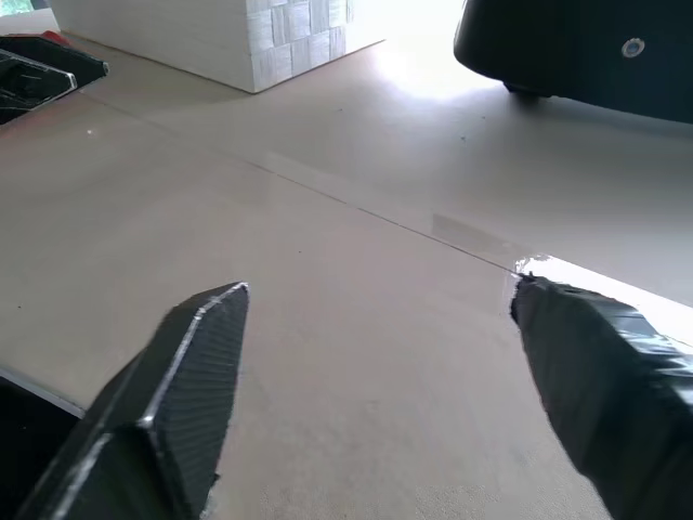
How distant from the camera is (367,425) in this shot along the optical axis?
0.15m

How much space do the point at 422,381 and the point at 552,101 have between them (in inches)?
12.29

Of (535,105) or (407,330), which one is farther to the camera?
(535,105)

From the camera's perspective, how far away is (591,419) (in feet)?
0.23

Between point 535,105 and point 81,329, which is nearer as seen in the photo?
point 81,329

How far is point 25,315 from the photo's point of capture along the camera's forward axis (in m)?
0.19

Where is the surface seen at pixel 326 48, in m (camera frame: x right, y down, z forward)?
(-0.014, -0.199, 0.399)

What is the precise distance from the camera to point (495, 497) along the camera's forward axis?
130mm

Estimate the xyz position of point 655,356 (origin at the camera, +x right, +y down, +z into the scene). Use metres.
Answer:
(0.047, 0.015, 0.063)

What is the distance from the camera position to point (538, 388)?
0.291 ft

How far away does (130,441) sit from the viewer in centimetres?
5.7

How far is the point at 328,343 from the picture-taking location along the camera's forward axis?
176mm

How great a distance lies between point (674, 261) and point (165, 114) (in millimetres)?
353

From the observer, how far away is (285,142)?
1.009 ft

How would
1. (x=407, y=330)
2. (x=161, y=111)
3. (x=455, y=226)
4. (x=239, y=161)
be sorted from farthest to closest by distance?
(x=161, y=111), (x=239, y=161), (x=455, y=226), (x=407, y=330)

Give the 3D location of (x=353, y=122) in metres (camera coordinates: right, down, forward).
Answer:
(0.010, -0.106, 0.331)

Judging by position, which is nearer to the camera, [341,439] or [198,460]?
[198,460]

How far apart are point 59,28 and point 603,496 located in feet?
1.99

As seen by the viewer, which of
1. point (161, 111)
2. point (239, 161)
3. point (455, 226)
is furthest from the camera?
point (161, 111)

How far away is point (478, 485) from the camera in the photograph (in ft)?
0.44

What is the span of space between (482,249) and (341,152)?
127mm

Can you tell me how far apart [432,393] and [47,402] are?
0.14 meters

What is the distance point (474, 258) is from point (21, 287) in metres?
0.22
